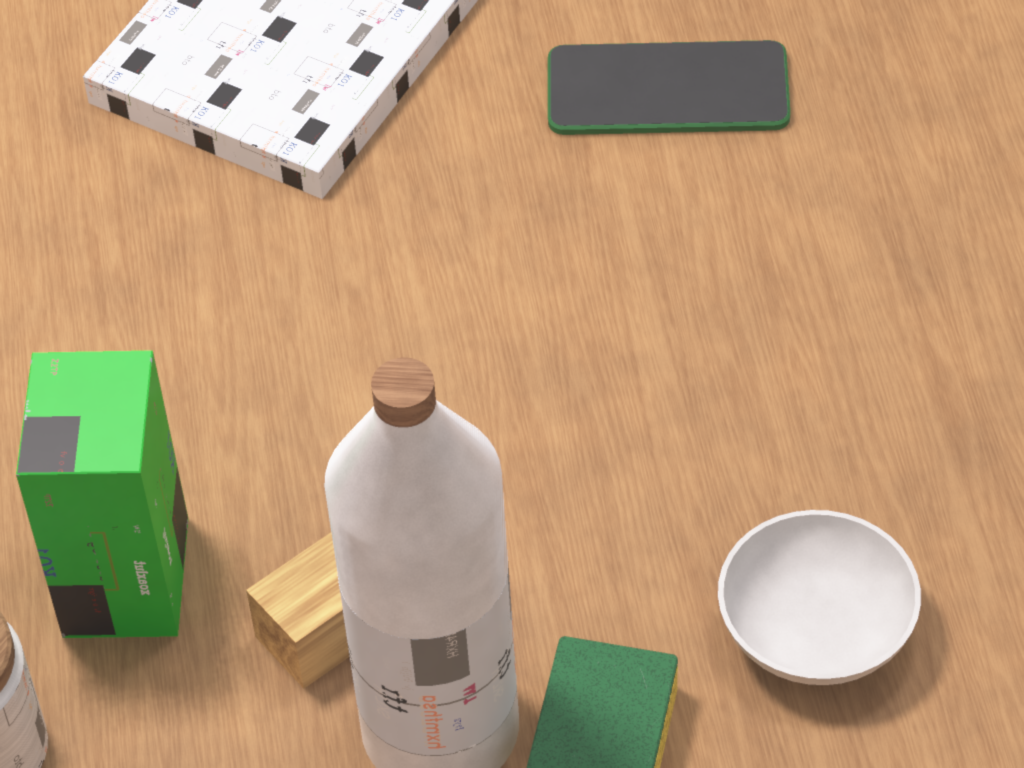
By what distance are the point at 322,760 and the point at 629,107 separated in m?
0.508

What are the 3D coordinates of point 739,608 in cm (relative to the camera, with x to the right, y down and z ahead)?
(12.8, 12.6, 171.6)

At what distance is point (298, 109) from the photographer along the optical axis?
1946 mm

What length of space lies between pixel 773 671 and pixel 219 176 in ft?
1.705

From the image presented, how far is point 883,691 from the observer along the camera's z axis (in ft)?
5.567

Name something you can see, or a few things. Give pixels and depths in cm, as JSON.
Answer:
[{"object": "box", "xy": [104, 493], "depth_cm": 162.6}, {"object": "bottle", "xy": [424, 579], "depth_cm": 150.3}]

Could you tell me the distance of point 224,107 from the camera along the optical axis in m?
1.950

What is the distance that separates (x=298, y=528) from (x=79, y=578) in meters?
0.148

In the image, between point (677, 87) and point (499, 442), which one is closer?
point (499, 442)

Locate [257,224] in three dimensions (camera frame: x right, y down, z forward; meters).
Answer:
(-0.160, -0.101, 1.924)

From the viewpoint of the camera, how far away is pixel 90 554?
5.484 ft

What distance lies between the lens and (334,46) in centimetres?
197.9

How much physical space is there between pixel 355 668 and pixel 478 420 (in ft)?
0.835

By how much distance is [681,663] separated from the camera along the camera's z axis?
5.620 feet

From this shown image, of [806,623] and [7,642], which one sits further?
[806,623]

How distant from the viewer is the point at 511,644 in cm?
161.6

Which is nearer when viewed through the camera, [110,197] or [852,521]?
[852,521]

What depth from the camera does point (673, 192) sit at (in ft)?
6.322
